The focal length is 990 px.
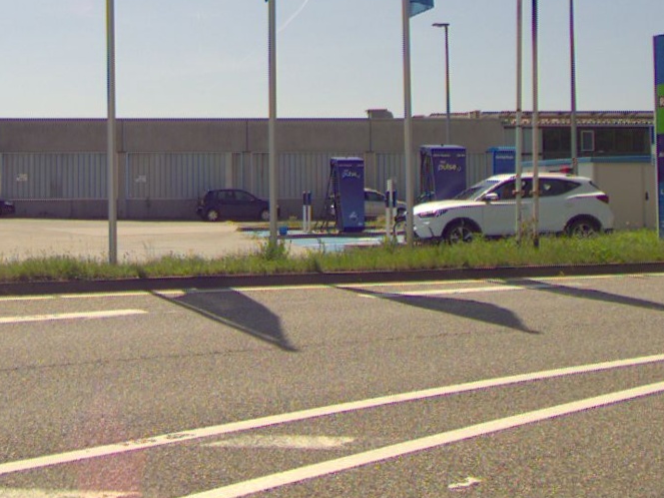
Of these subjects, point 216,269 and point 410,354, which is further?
point 216,269

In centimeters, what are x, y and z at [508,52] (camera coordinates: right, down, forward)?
(278, -309, 1693)

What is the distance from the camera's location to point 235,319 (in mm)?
8707

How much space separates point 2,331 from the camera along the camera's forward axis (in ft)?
24.6

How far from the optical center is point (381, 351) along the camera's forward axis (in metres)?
7.64

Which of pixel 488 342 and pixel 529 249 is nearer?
pixel 488 342

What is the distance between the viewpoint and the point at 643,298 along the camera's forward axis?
37.8 ft

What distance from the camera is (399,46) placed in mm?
15137

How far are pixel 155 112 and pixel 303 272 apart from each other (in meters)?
35.2

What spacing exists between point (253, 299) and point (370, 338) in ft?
6.97

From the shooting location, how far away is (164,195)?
46665 millimetres

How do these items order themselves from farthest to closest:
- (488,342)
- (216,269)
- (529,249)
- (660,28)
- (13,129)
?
1. (13,129)
2. (660,28)
3. (529,249)
4. (216,269)
5. (488,342)

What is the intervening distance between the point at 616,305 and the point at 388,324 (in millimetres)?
2963

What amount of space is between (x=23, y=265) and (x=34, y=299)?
1.42 meters

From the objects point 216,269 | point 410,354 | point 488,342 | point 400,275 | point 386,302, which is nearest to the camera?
point 410,354

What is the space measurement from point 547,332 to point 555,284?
12.0ft

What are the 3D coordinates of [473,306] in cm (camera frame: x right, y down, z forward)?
(131, 51, 1029)

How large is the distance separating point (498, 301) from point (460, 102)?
1810 inches

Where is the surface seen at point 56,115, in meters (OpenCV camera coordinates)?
(-12.85, -5.98, 44.89)

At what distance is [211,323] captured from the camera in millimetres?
8315

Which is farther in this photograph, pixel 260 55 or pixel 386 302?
pixel 260 55

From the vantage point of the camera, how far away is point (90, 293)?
9.76 metres

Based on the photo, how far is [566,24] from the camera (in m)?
25.5
